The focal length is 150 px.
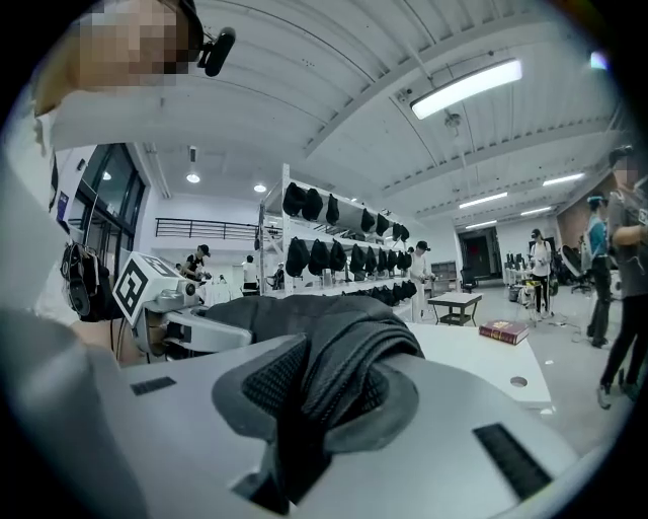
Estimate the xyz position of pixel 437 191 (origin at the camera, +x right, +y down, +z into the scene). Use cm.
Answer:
(273.2, -165.9, 295.2)

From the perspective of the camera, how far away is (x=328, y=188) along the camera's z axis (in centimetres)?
291.8

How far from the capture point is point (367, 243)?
1525mm

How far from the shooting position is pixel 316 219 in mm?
1181

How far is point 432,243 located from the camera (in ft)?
14.955

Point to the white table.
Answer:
[486,360]

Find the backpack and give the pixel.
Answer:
(339, 370)

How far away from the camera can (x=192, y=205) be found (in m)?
4.859

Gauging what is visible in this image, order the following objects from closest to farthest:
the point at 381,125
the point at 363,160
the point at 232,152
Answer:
the point at 381,125 → the point at 232,152 → the point at 363,160

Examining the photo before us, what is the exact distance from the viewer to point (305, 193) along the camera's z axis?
3.454 feet

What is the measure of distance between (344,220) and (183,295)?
75.78 inches

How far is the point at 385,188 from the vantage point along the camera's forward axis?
9.839 feet

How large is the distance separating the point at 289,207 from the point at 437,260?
5.369 metres

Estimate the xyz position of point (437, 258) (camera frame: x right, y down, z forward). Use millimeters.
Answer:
(3869, -65, 4448)

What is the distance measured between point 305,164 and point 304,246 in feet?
6.313

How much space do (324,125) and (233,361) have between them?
2.245 m

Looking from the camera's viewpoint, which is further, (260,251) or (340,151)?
(340,151)

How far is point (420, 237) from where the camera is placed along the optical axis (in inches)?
191.14

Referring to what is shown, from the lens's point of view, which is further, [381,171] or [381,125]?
[381,171]
